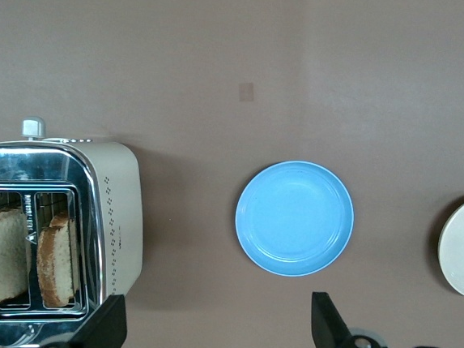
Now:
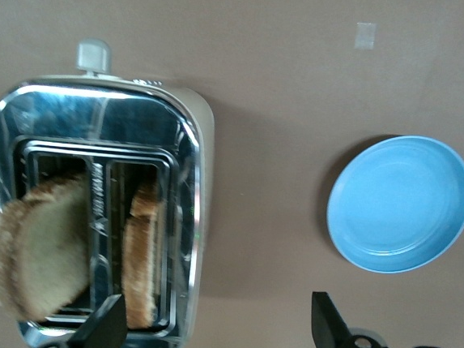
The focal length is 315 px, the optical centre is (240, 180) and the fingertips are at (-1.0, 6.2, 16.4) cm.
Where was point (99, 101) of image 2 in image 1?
[25, 155]
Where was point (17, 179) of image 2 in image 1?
out of view
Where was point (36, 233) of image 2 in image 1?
out of view
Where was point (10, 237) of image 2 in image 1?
out of view
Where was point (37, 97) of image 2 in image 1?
out of view
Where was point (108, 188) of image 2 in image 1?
[35, 211]
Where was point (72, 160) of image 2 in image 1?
[13, 195]
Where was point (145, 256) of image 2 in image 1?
[51, 250]
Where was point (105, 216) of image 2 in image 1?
[35, 230]
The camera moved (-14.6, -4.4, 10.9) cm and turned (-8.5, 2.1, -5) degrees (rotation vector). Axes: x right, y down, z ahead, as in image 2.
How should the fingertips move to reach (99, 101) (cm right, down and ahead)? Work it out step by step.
Same point in image 1: (25, 155)
Lens distortion: small
Corrected for the turn = (25, 155) rotated by (8.5, -2.1, 5) degrees = (6, 85)
Parallax in x = 6 - 99 = -93 px
Pixels from centre = 6 - 240 = -234 px
Depth = (focal length * move right - pixels from centre * move ahead) / parallax = (315 * (-14.6) - (-234) * 10.9) / (-93) = (-4599 - (-2550.6)) / (-93) = -2048.4 / (-93) = 22.0 cm
Right of the camera: about -10.0 cm
Down from the camera: about -5.5 cm
From the fingertips = (right, down, depth) - fingertips = (-10.0, -5.5, 22.0) - (-1.0, 6.2, 16.4) = (-9.0, -11.7, 5.6) cm
Between the fingers? no
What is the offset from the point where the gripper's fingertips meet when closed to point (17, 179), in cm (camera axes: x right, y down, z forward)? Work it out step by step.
Same point in image 1: out of view, so can't triangulate
Depth by eye: about 23.1 cm
Right of the camera: about -16.6 cm
Down from the camera: about 0.0 cm
From the fingertips = (right, down, depth) - fingertips = (-16.6, 0.0, 23.1) - (-1.0, 6.2, 16.4) = (-15.6, -6.2, 6.7) cm
Between the fingers? no
